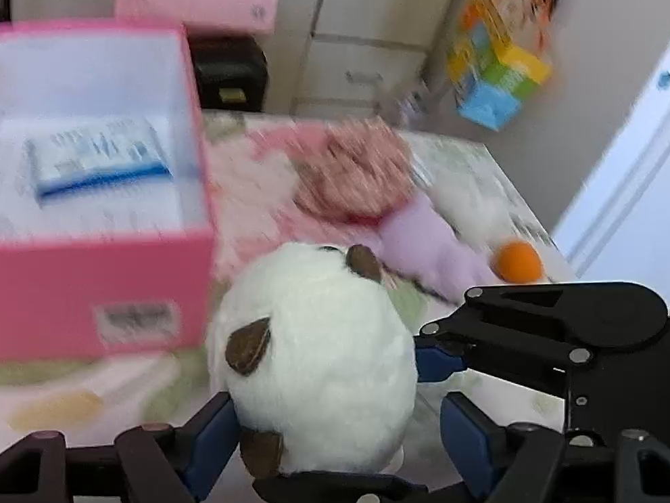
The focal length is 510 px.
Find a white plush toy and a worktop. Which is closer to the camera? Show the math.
White plush toy: pixel (314, 358), depth ≈ 14.2 cm
Worktop: pixel (255, 185), depth ≈ 45.8 cm
Compare the depths: 14.2 < 45.8
Answer: white plush toy
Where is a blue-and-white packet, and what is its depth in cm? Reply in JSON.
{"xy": [97, 162], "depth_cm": 38.6}
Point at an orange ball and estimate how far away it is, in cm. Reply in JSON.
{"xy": [516, 260], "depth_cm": 44.9}
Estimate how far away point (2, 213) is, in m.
0.345
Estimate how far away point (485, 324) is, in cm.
20.0
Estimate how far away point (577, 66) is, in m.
0.802
